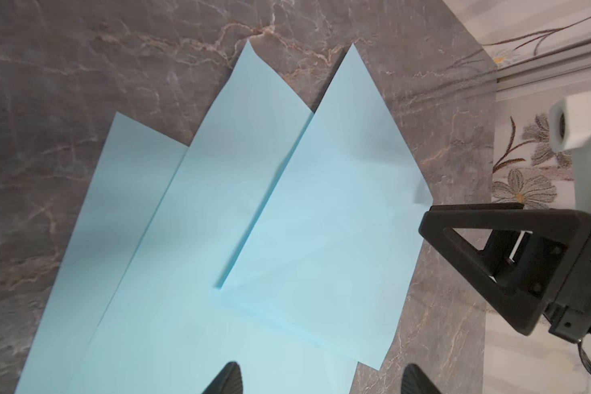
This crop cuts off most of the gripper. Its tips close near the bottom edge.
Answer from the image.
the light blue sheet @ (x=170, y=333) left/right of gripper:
left
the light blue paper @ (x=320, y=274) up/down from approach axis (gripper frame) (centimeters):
down: 3
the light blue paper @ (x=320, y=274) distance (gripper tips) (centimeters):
11
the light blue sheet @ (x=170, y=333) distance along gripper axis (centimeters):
3
